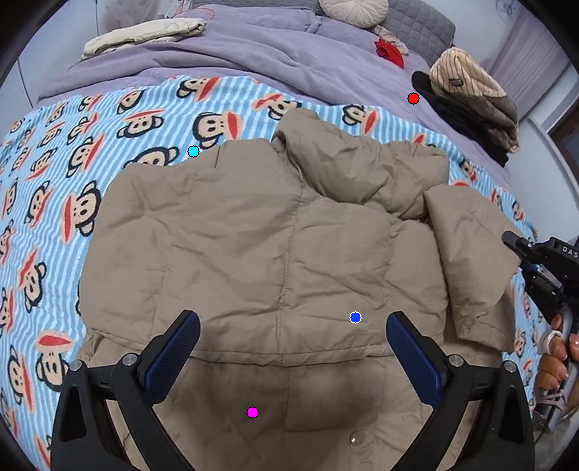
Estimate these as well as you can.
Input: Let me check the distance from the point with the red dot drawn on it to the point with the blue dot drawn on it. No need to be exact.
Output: 60 cm
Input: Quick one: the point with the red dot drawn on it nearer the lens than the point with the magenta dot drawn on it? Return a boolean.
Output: False
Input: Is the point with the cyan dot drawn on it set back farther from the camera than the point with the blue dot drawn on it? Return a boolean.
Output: True
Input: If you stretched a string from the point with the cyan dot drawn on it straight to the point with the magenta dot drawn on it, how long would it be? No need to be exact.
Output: 29 cm
